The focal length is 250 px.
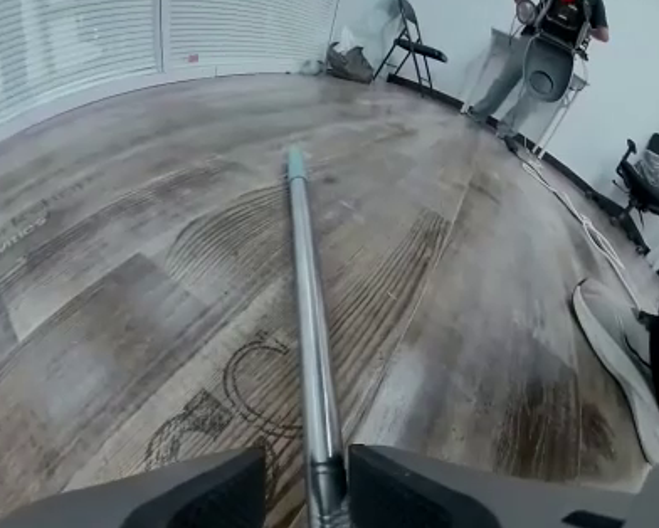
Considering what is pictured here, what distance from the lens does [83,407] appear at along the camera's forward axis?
77 millimetres

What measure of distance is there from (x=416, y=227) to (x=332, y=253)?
11.3 cm

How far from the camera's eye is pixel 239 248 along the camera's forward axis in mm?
182

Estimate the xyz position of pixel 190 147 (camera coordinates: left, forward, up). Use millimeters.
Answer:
(174, 303, 160)

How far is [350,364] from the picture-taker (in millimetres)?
135

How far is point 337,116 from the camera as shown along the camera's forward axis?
1.819ft

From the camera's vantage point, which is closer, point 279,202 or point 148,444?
point 148,444

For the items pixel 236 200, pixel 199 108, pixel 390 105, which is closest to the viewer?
pixel 236 200

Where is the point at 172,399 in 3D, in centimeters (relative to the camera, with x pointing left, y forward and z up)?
(7.6, 9.6, -6.2)

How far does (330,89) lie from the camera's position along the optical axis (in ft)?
2.89

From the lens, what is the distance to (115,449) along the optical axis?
7.0 cm

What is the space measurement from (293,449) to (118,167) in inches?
13.38

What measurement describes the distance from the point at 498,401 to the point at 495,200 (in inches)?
15.48

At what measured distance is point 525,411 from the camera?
0.454 ft

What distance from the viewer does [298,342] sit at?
134 mm

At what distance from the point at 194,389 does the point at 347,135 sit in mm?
468

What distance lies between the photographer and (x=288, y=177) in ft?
0.89

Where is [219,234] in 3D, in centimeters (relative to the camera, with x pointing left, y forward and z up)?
(8.4, 18.8, 2.5)

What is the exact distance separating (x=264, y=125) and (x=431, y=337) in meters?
0.42

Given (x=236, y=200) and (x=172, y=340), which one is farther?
(x=236, y=200)

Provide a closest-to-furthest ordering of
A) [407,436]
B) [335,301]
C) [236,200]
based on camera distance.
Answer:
[407,436] < [335,301] < [236,200]

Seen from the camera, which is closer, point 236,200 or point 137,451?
point 137,451
